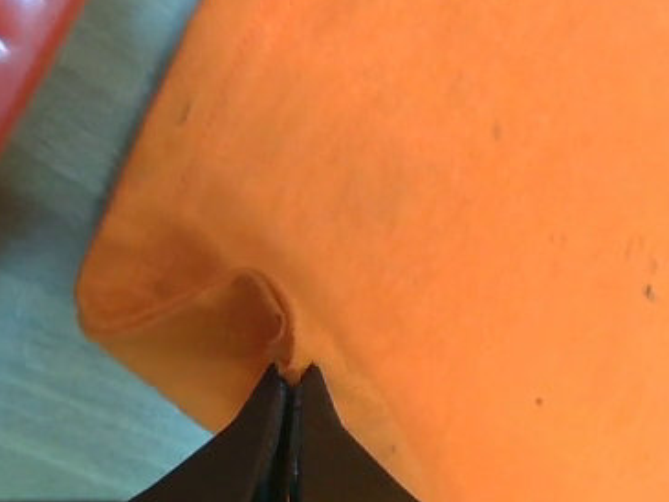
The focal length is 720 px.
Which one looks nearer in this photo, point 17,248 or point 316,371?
point 316,371

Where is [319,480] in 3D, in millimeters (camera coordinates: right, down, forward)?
(-2, 28, 85)

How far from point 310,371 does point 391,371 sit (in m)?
0.064

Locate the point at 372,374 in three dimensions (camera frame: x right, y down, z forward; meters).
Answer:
(0.011, 0.035, 0.201)

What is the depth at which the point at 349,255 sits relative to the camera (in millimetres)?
191

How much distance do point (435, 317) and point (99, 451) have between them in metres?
0.098

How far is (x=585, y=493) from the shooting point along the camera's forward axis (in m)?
0.230

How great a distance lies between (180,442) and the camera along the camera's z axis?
0.190 meters

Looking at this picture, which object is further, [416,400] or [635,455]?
[635,455]

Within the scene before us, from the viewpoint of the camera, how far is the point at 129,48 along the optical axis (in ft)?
0.551

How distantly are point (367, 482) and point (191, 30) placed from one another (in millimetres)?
122

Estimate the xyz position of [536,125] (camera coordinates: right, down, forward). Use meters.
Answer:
(0.055, -0.034, 0.198)

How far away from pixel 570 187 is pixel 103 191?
4.99 inches

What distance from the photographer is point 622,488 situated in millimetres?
234

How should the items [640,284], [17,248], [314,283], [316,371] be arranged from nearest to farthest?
[316,371] < [17,248] < [314,283] < [640,284]

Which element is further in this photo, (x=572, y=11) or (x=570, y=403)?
(x=570, y=403)

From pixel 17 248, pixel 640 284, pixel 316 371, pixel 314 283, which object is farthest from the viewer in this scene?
pixel 640 284

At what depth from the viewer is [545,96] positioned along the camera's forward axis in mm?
197

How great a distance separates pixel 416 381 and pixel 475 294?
0.030 metres

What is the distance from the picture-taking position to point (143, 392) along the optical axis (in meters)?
0.185

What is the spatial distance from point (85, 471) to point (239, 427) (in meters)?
0.100

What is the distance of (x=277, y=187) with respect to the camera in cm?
18.2

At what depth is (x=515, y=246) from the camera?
0.204 metres
